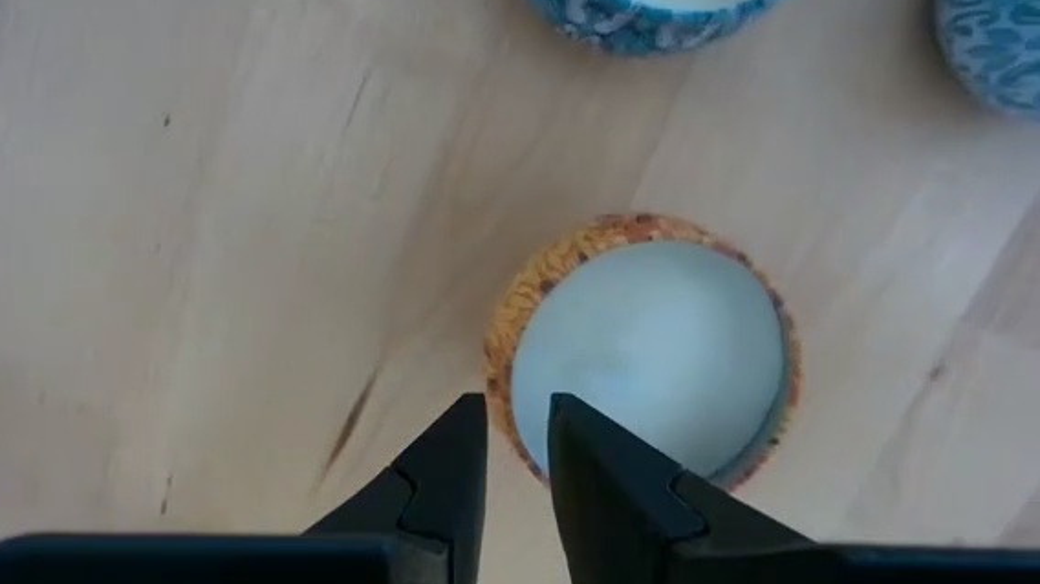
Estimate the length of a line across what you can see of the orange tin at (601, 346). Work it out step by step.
Physical size ≈ 5.9 cm
Edge pixels: (486, 341), (797, 356)
Size in the image = √((797 - 486)² + (356 - 341)²) = 311 px
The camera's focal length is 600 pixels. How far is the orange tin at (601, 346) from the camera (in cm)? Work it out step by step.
Depth = focal length × physical size / size in the image = 600 × 5.9 / 311 = 11.4 cm
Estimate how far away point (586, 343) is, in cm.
11.5
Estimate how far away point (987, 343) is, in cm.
15.3
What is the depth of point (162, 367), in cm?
14.4
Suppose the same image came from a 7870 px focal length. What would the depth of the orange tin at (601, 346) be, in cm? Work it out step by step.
Depth = focal length × physical size / size in the image = 7870 × 5.9 / 311 = 149.3 cm
